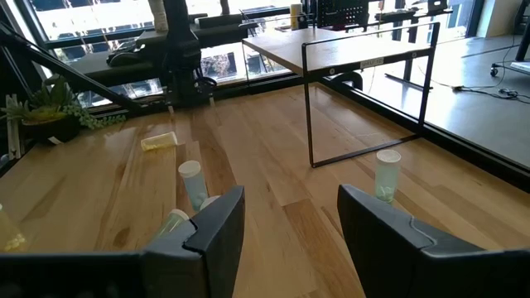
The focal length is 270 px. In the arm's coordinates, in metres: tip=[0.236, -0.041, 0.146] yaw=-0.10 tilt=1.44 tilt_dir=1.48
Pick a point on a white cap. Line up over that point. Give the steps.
White cap: pixel (190, 168)
Where the gripper would land: below the image
Gap right in the image ≈ -0.121 m
Gap up in the image ≈ 0.193 m
Image right, in the arm's axes = (cos(yaw), sin(yaw)) = (cos(-0.10), sin(-0.10)) = (0.995, -0.100)
Image up, in the arm's axes = (-sin(yaw), cos(yaw)) = (0.100, 0.995)
Move = gap right × image right + gap up × image up = -0.121 × (0.995, -0.100) + 0.193 × (0.100, 0.995) = (-0.101, 0.204) m
Goal = tip + move = (0.236, -0.041) + (-0.101, 0.204) = (0.135, 0.163) m
Distance to move = √((-0.101)² + 0.204²) = 0.228 m
Lined up before the move (within 0.02 m)? 0.228 ≥ 0.02, so no
